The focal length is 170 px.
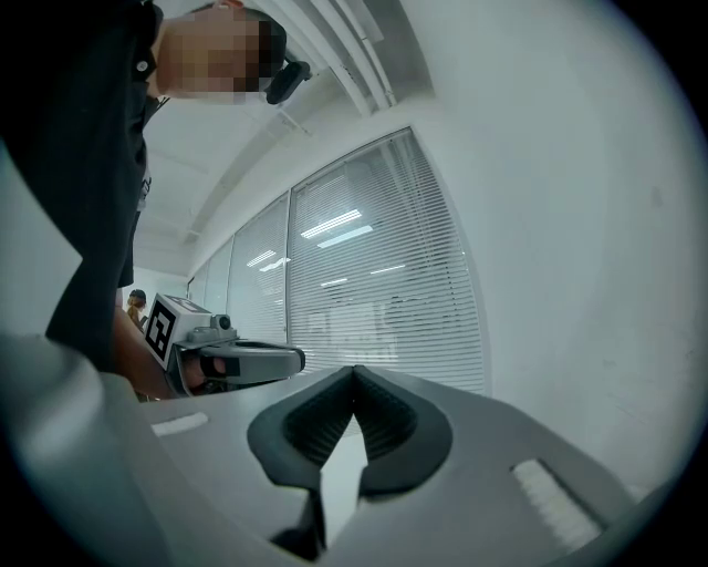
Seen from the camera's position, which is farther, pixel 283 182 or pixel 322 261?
pixel 283 182

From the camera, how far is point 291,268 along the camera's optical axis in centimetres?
115.8

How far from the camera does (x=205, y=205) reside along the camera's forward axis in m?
2.550

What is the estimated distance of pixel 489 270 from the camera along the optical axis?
0.584 meters

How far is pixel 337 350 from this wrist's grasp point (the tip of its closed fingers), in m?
0.833

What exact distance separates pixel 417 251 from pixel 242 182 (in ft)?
9.378

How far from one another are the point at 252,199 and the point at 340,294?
1.767 m

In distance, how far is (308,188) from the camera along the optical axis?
126.1 centimetres

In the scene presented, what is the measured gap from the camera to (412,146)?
0.869 metres

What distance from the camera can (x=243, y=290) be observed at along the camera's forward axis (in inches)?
57.69

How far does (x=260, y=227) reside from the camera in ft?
4.996

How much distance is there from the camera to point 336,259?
976mm

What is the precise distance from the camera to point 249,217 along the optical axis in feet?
5.534

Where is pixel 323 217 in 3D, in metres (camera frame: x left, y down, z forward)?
(0.202, -0.433, 1.101)

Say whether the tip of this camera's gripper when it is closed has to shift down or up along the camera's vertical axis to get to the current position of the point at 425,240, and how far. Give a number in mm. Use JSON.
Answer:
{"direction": "up", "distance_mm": 243}

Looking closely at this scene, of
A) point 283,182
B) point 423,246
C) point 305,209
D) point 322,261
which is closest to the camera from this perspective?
point 423,246

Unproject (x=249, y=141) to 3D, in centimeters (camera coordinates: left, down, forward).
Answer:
(136.6, -184.0, 161.5)

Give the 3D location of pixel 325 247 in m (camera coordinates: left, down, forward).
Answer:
(0.171, -0.209, 1.036)

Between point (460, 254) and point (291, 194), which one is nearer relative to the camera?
point (460, 254)

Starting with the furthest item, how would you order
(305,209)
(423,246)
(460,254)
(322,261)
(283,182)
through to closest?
(283,182) > (305,209) > (322,261) > (423,246) > (460,254)

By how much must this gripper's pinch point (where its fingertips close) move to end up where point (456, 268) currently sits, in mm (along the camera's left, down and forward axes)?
(-463, -106, 563)

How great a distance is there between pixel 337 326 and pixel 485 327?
70.7 centimetres

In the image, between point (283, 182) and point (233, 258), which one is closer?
point (283, 182)

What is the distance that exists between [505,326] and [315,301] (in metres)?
0.960

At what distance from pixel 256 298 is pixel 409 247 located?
1.277 metres

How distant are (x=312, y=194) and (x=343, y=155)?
0.385m

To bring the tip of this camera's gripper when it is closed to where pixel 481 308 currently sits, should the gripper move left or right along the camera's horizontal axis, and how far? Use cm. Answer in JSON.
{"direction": "right", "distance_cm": 54.3}
